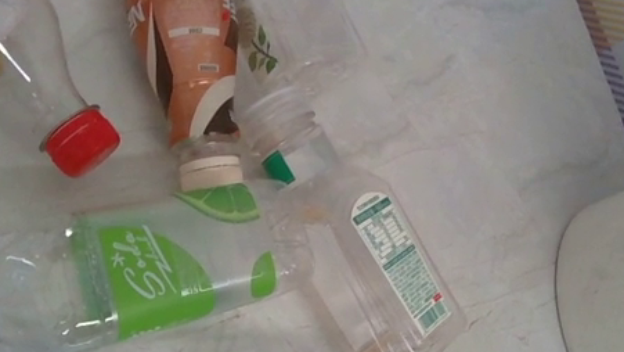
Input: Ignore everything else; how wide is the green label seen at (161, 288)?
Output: The true width of the green label seen at (161, 288) is 3.5 centimeters.
